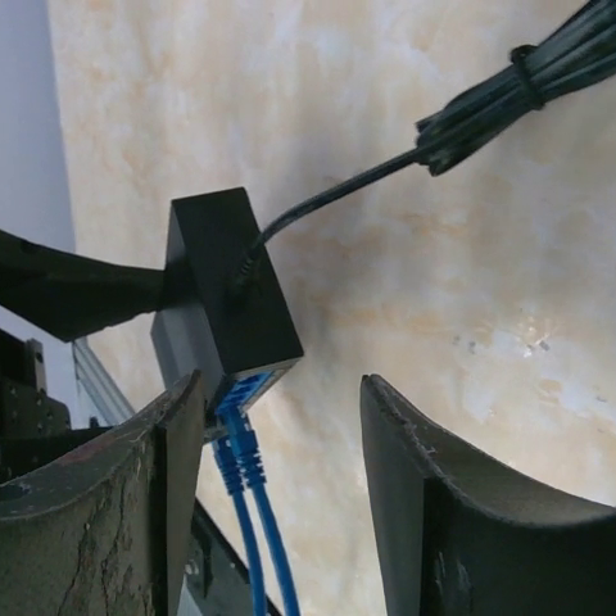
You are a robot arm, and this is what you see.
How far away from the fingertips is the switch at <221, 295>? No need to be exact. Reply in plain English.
Straight-line range from the fingertips to the switch at <221, 295>: 0.05 meters.
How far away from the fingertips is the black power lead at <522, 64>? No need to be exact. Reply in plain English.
Straight-line range from the fingertips to the black power lead at <522, 64>: 0.10 meters.
